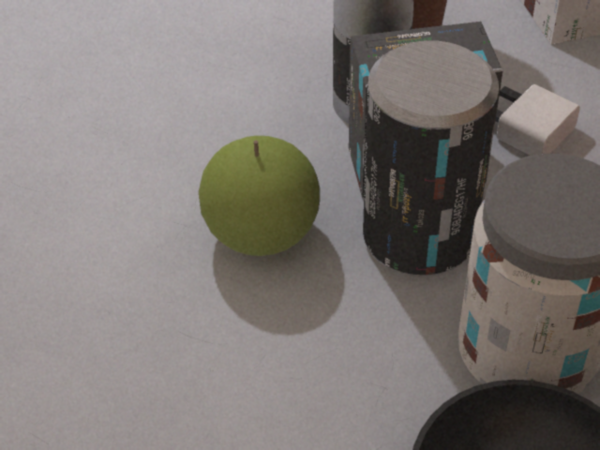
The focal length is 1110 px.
Weighing the jar seen at column 535, row 275 against the point at column 170, row 41 for camera distance, the nearer is the jar seen at column 535, row 275.
Between the can seen at column 427, row 155 and the charger seen at column 535, row 120, the one lying at greater depth is the charger.
A straight line from the can seen at column 427, row 155 to the jar seen at column 535, row 275 would be 0.09 m long.
Straight-line distance, the charger seen at column 535, row 120 to the point at column 490, row 163: 0.04 m.
